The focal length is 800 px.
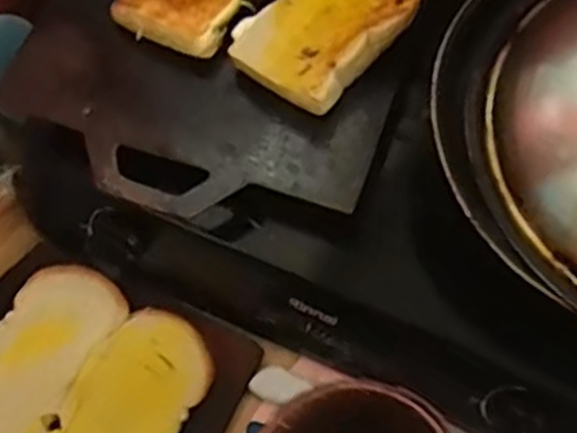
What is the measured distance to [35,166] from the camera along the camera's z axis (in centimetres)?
74.7

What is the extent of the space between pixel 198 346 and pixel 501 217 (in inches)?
11.40

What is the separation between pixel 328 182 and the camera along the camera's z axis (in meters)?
0.58

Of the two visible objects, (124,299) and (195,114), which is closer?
(195,114)

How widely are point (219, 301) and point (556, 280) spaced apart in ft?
0.99

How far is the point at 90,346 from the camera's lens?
26.14 inches

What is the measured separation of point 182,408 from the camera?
2.133ft

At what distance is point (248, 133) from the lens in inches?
23.63

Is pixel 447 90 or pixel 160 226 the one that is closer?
pixel 447 90

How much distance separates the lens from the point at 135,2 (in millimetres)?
619

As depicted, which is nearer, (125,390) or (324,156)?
(324,156)

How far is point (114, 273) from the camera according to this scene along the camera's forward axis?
2.157ft

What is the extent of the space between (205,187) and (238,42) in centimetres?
11.3

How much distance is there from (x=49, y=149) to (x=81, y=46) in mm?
138

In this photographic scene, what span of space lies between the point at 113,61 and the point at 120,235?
141mm

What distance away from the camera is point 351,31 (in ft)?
1.90

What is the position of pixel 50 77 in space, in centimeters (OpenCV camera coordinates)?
(-18.6, -10.9, 63.3)

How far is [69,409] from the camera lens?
25.54 inches

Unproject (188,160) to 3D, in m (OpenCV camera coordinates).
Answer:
(-0.073, -0.041, 0.596)

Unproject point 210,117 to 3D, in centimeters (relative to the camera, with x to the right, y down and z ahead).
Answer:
(-5.9, -7.5, 61.1)

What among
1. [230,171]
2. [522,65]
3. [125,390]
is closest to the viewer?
[522,65]

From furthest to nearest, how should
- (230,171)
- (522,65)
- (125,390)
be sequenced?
1. (125,390)
2. (230,171)
3. (522,65)

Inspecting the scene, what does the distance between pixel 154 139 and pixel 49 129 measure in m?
0.18
